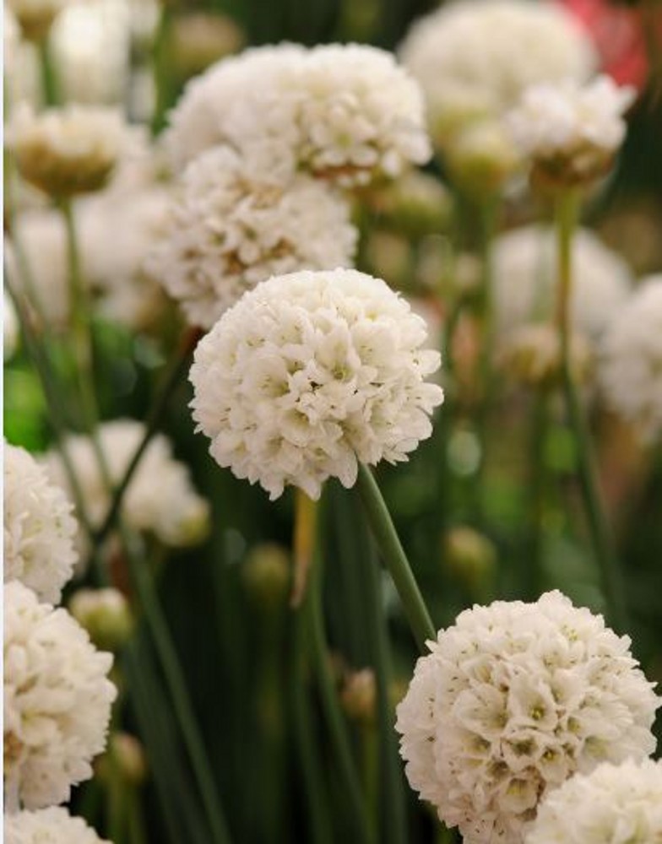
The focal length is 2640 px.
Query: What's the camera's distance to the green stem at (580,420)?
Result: ~0.401 meters
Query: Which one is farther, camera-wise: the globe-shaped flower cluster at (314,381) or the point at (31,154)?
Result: the point at (31,154)
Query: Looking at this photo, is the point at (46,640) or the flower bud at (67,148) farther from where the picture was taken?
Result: the flower bud at (67,148)
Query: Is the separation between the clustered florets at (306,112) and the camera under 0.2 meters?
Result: nope
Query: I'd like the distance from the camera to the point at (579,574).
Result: ~0.545 meters
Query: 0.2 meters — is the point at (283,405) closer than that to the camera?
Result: nope
